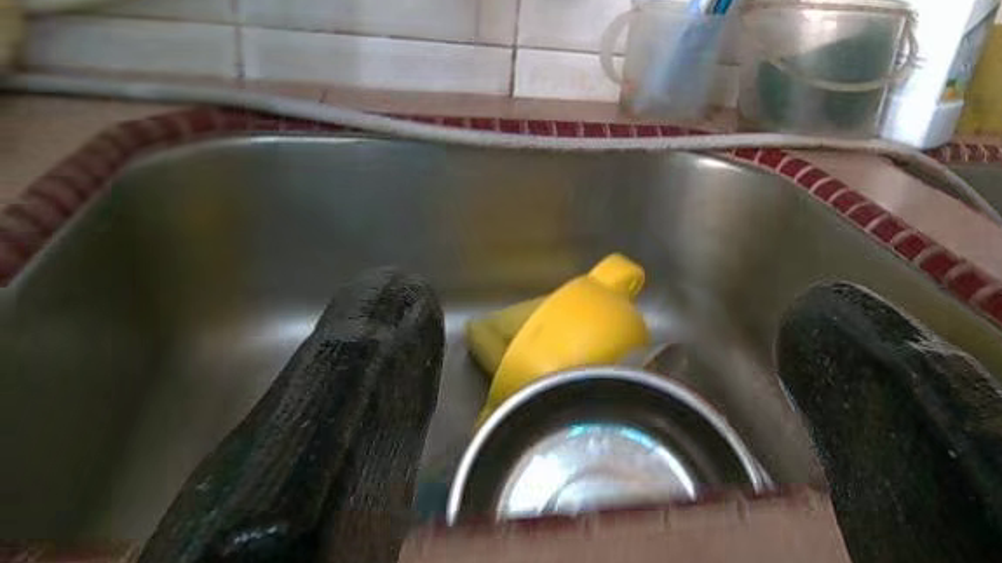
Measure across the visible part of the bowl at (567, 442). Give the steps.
Real size ≈ 12.8 cm
Opposite edges: (464, 455), (727, 423)
Apparent size = √((727 − 464)² + (455 − 423)²) = 265 px
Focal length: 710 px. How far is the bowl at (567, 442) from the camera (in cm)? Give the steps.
Distance from the camera = focal length × real size ÷ apparent size = 710 × 12.8 ÷ 265 = 34.3 cm
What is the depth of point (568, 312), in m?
0.39
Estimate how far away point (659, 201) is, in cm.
49.9
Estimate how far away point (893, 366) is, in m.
0.08
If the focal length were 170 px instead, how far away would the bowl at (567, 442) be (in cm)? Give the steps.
Distance from the camera = focal length × real size ÷ apparent size = 170 × 12.8 ÷ 265 = 8.2 cm
